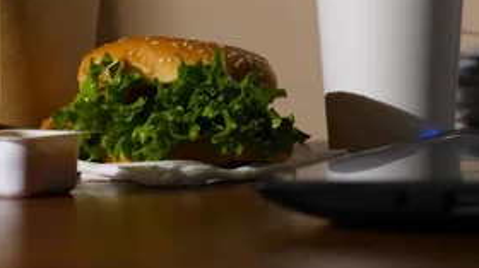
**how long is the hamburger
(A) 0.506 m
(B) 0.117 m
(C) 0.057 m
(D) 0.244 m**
B

